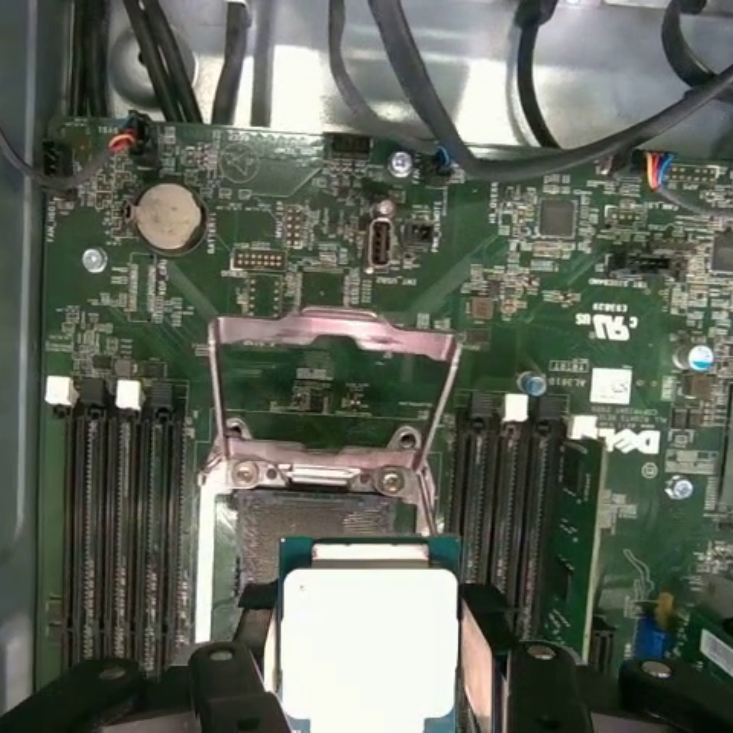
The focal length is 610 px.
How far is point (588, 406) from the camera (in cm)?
20.0
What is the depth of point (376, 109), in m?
0.205
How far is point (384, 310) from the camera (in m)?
0.197
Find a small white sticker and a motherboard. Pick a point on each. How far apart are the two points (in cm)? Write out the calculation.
Small white sticker: at (613, 385), depth ≈ 20.0 cm
Motherboard: at (306, 260), depth ≈ 19.4 cm
Gap in the image plane ≈ 10.9 cm
Depth gap = 20.0 - 19.4 = 0.6 cm
Straight-line distance = sqrt(gap in the image plane^2 + depth gap^2) = sqrt(10.9^2 + 0.6^2) = 10.9 cm
